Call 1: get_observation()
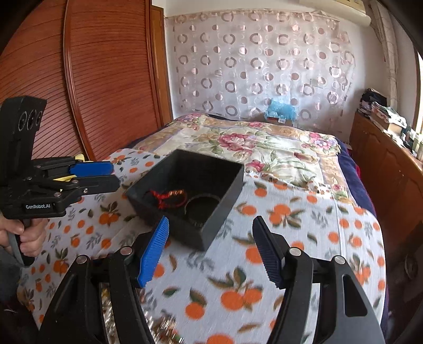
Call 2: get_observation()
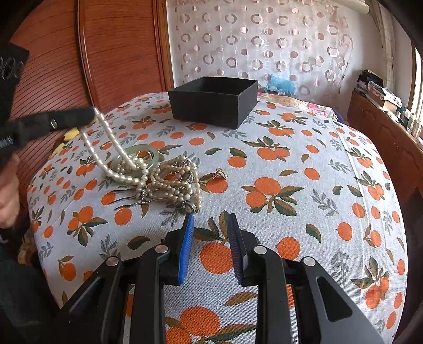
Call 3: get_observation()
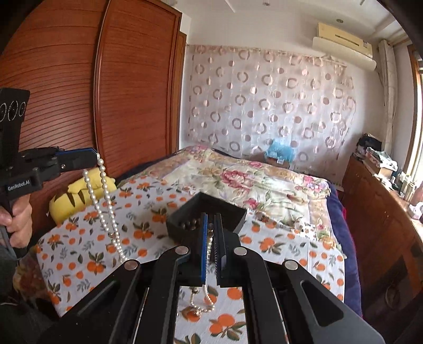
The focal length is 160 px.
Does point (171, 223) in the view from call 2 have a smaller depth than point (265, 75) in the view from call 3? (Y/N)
Y.
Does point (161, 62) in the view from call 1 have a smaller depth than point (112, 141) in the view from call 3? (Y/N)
N.
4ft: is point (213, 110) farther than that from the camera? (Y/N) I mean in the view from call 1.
Y.
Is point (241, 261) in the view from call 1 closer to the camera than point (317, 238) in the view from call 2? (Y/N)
N.
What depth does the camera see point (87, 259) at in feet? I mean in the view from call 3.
0.8ft.
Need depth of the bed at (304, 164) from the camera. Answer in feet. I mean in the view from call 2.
0.6ft.
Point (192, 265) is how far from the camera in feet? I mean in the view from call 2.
0.4ft.
